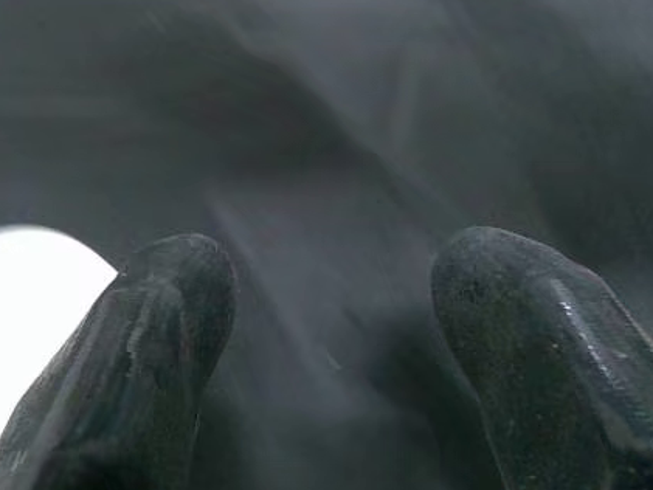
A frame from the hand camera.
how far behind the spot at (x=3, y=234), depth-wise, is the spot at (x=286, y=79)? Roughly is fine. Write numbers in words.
twenty-one millimetres
